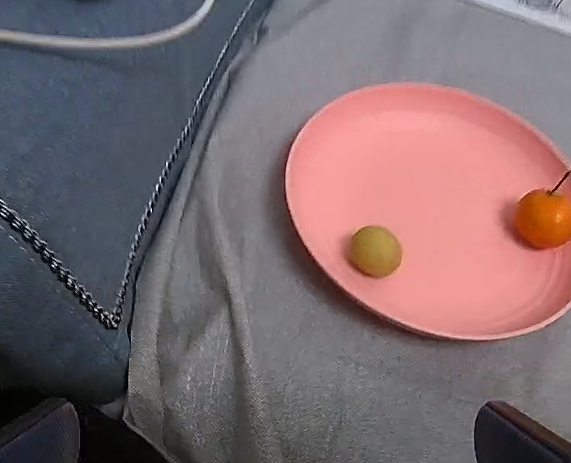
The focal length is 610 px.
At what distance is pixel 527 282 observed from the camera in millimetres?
349

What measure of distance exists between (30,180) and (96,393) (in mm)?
107

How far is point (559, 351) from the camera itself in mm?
328

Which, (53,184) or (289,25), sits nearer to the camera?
(53,184)

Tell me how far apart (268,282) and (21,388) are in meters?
0.146

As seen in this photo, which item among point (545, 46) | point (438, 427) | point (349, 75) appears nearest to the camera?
point (438, 427)

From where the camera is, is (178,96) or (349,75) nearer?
(178,96)

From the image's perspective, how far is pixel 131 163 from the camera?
288 mm

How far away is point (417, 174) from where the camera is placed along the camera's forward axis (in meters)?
0.394

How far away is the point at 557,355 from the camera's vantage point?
0.327 meters

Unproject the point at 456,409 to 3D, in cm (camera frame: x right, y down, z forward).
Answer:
(9.0, 9.4, 30.4)

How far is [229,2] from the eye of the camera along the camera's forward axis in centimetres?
39.5

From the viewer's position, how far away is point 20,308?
0.693ft

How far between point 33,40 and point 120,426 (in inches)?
7.17

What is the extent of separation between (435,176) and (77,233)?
243mm

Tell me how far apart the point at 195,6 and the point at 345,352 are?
7.88 inches

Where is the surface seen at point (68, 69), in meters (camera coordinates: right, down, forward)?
(-0.092, -0.070, 0.241)

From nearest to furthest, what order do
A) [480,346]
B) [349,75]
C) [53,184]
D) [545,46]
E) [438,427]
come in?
1. [53,184]
2. [438,427]
3. [480,346]
4. [349,75]
5. [545,46]

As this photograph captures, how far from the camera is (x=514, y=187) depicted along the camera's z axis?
393 mm

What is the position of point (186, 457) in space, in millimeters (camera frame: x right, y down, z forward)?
(-48, 109, 278)

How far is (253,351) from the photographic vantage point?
0.975ft

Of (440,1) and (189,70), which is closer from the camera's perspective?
(189,70)

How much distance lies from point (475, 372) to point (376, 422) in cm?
6.4
